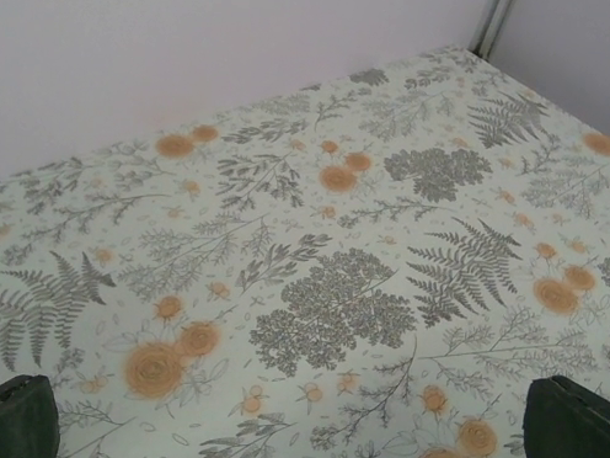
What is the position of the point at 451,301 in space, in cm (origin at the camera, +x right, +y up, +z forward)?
(13.0, -6.4, 48.1)

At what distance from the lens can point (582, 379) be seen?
1.455ft

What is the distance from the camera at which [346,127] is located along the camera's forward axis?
0.64 metres

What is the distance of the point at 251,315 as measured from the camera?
0.44 metres

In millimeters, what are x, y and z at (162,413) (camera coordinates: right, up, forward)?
(-101, -130, 375)

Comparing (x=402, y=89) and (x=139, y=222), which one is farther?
(x=402, y=89)

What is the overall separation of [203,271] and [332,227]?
13.6 centimetres

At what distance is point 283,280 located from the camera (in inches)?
18.54

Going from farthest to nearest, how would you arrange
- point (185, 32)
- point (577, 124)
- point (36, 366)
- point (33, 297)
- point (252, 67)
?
point (577, 124) → point (252, 67) → point (185, 32) → point (33, 297) → point (36, 366)

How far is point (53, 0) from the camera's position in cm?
42.9

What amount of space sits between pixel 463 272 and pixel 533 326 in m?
0.07

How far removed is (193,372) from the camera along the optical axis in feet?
1.31

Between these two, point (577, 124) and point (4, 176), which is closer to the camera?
point (4, 176)

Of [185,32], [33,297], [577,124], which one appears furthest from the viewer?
[577,124]

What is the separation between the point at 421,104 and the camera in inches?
27.49

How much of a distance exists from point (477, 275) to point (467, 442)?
0.16 metres

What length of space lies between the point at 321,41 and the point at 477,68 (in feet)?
0.88

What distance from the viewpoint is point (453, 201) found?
575 millimetres

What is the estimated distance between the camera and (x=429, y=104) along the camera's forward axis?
701 mm

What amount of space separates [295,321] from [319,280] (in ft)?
0.16

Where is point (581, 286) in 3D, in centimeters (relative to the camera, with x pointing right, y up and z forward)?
(26.1, -5.4, 51.4)

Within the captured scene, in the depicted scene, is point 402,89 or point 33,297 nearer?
point 33,297

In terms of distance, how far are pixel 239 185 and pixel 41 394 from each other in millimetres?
462
